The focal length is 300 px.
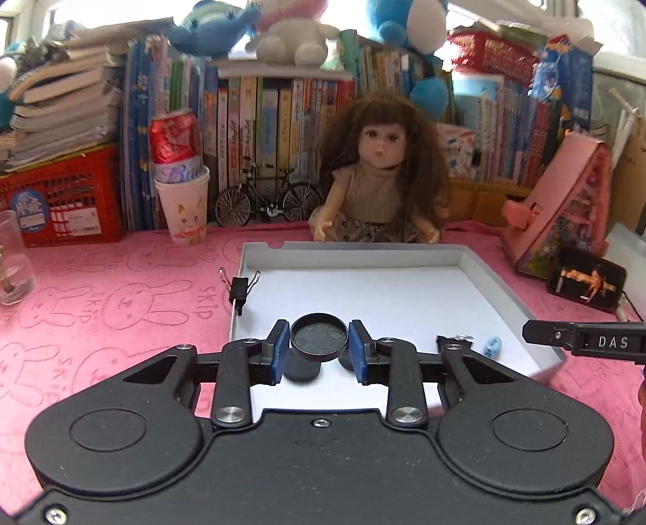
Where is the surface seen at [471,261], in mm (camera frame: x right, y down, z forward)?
(207, 9, 377)

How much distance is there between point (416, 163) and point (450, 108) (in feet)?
0.800

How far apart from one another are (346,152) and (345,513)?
0.406m

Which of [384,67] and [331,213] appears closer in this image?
[331,213]

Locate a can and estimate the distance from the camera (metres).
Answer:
(175, 140), 0.314 metres

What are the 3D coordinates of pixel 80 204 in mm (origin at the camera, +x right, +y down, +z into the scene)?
(-367, -76, 348)

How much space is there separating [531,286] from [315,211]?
0.356m

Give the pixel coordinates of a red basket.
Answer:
[61, 206]

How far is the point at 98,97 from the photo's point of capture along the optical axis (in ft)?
0.926

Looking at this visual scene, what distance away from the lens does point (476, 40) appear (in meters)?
0.431

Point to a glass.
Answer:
[12, 267]

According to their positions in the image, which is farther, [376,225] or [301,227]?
[301,227]

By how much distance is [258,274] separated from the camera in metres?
0.327

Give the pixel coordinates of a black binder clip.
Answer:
[454, 341]

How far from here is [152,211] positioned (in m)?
0.412

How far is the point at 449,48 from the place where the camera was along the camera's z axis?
516 millimetres

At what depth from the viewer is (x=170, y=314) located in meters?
0.273

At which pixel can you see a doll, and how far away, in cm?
[382, 178], 39.8 cm

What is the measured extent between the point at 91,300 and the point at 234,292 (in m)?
0.186

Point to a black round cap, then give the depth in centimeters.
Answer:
(319, 337), 16.0 centimeters

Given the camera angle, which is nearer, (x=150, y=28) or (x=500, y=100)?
(x=150, y=28)

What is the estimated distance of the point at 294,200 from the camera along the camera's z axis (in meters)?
0.474

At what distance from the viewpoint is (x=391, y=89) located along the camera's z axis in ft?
1.543
